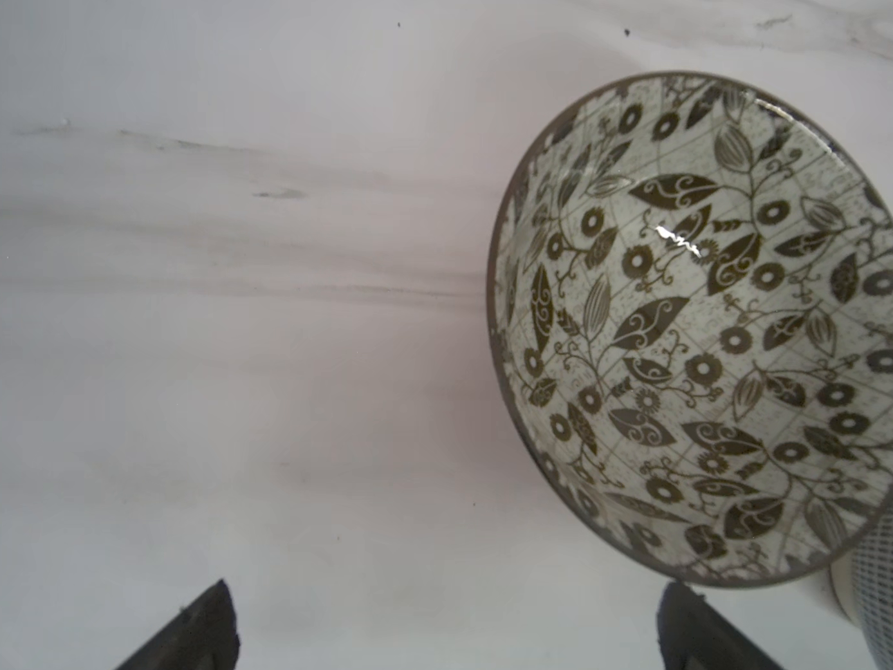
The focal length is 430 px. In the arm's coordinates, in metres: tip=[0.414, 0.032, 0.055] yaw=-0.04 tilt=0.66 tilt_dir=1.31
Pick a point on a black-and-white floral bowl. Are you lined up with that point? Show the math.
Black-and-white floral bowl: at (706, 324)
Where the gripper would land, going straight down: (426, 560)
Offset right in the image ≈ 0.091 m
Offset up in the image ≈ 0.071 m
Image right, in the arm's axes = (cos(yaw), sin(yaw)) = (cos(-0.04), sin(-0.04)) = (0.999, -0.040)
Image up, in the arm's axes = (-sin(yaw), cos(yaw)) = (0.040, 0.999)
Move = offset right × image right + offset up × image up = 0.091 × (0.999, -0.040) + 0.071 × (0.040, 0.999) = (0.094, 0.067) m
Goal = tip + move = (0.414, 0.032) + (0.094, 0.067) = (0.508, 0.099) m
Distance to move = √(0.094² + 0.067²) = 0.115 m
Lined up (within 0.02 m)? 0.115 ≥ 0.02, so no
